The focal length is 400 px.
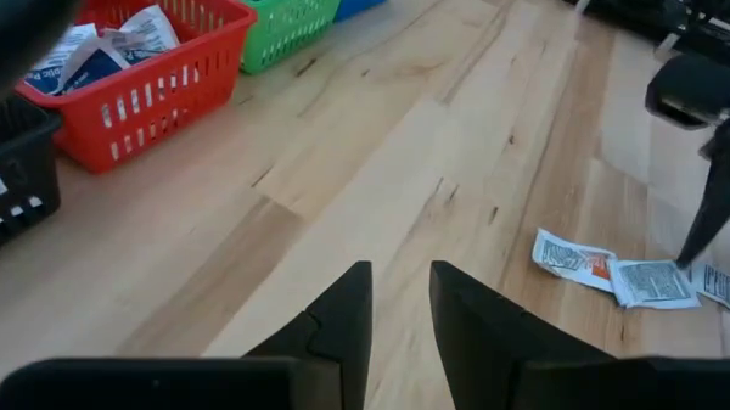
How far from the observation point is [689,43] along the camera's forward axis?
45.1 centimetres

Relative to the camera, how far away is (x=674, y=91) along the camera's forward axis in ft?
0.72

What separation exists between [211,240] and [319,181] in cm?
6.6

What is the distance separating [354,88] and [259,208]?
0.415ft

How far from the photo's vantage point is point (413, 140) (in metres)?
0.26

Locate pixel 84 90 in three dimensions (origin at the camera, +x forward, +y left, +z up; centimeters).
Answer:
(15.1, 10.8, 4.4)

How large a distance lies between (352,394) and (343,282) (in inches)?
1.03

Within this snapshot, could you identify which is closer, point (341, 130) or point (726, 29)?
point (341, 130)

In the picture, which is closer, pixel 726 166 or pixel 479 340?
pixel 479 340

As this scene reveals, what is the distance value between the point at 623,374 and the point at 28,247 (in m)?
0.21

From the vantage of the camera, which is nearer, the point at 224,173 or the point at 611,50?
the point at 224,173

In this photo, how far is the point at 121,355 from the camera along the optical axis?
147 mm

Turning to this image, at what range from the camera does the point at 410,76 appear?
30.7 cm

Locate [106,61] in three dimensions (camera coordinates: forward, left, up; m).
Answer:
(0.199, 0.130, 0.072)

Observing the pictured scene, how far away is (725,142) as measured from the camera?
207mm

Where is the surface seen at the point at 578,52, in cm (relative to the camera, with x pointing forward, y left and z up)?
(40.0, -21.7, 15.5)

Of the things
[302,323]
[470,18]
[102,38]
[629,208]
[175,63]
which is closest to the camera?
[302,323]

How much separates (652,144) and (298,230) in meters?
0.30

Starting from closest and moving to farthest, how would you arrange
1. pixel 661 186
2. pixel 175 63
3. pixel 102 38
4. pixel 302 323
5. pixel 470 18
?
pixel 302 323, pixel 175 63, pixel 102 38, pixel 661 186, pixel 470 18

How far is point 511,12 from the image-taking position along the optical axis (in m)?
0.43

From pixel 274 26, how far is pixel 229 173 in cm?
10.0

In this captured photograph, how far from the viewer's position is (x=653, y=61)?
0.43 meters

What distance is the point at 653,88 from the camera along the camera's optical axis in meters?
0.23
